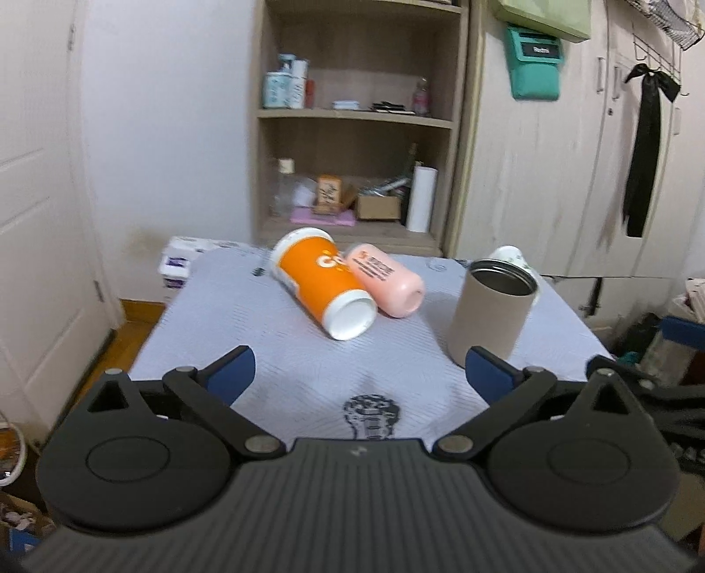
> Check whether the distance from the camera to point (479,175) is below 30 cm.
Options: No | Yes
No
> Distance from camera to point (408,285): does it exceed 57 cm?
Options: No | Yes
No
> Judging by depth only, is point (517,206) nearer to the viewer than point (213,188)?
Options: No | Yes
Yes
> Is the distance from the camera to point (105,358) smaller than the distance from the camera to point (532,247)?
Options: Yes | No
No
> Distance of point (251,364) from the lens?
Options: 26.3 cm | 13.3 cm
13.3 cm
